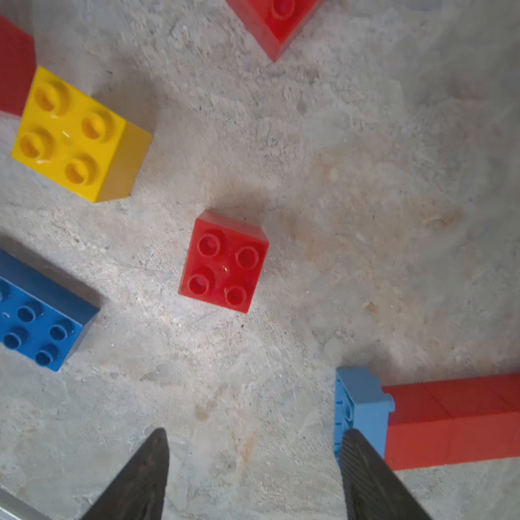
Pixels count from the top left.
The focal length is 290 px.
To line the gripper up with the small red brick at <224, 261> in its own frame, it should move 14 mm to the left and 37 mm up.
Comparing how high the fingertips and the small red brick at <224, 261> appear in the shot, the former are lower.
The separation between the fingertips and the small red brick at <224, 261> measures 63 mm.
